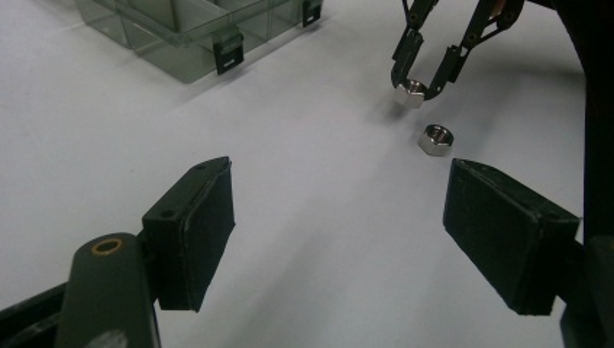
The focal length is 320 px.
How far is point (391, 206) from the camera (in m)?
0.193
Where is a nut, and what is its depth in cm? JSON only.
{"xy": [436, 141], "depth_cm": 22.0}
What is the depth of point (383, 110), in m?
0.252
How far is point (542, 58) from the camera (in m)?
0.349
